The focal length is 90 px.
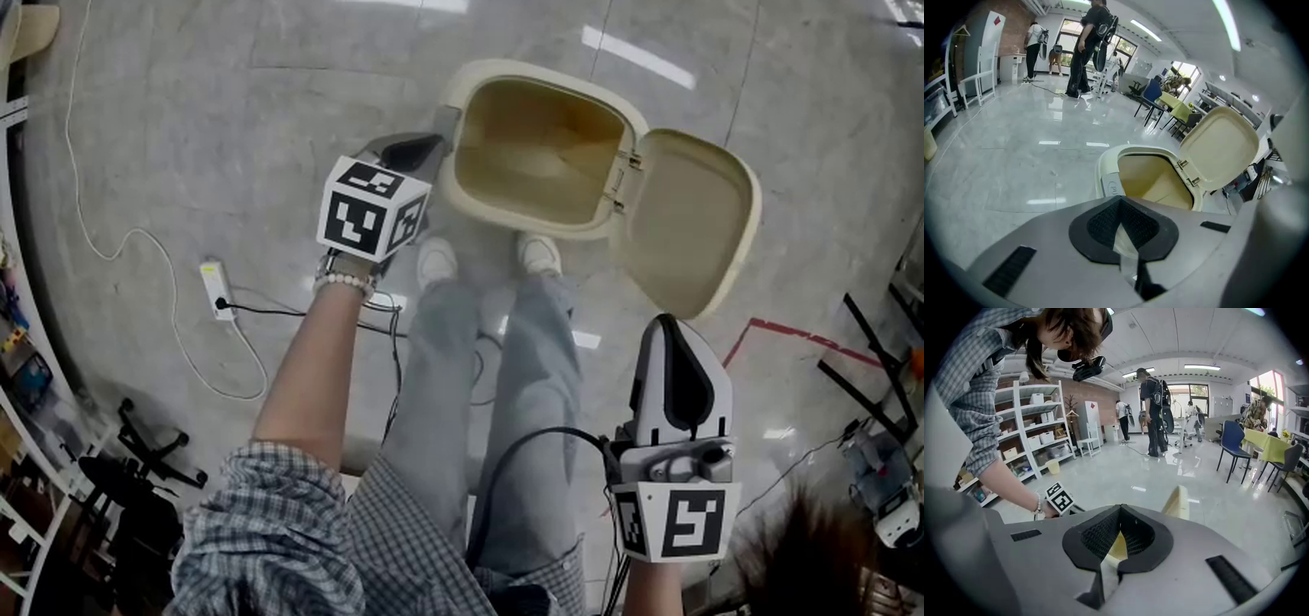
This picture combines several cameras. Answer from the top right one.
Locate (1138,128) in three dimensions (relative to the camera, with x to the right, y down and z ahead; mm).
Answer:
(326, -389, 1430)

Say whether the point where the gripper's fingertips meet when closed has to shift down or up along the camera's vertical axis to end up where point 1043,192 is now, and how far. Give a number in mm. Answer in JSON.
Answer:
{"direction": "down", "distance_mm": 153}

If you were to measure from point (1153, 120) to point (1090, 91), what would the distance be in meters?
1.87

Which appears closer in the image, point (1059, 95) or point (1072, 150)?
point (1072, 150)

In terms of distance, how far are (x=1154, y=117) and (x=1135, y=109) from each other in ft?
2.07

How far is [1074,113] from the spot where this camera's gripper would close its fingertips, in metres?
1.18

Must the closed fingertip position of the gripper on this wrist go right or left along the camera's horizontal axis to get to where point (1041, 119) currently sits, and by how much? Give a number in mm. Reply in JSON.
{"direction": "left", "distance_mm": 765}

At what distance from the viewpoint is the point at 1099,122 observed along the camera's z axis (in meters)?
1.08

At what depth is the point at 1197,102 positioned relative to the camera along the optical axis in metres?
4.74

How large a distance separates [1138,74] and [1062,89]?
3.67 m

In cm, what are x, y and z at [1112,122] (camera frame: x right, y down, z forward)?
(-9.5, -41.9, 120.8)

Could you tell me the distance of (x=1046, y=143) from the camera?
0.57 metres

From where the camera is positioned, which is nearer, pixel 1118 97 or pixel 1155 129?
pixel 1155 129

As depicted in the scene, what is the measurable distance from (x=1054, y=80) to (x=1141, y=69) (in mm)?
3678

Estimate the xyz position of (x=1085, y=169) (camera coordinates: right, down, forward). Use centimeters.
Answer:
(-21.8, 10.9, 58.1)

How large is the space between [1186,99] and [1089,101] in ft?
24.85

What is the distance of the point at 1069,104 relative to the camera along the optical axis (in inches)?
43.73

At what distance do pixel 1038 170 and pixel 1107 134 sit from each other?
701mm

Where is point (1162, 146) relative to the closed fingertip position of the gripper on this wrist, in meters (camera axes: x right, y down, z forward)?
(0.681, -0.156, 1.248)

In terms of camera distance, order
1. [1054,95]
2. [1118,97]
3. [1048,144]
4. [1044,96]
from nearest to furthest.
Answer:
1. [1048,144]
2. [1044,96]
3. [1054,95]
4. [1118,97]

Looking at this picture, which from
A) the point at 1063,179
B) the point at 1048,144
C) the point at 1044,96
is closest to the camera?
the point at 1063,179

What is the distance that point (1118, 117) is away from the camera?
141.3cm

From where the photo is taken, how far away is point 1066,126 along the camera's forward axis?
2.602 feet

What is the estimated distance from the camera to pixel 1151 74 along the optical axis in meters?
3.70

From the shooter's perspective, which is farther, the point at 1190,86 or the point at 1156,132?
the point at 1190,86

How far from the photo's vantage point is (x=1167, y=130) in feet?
7.40

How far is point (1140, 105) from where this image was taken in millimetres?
1696
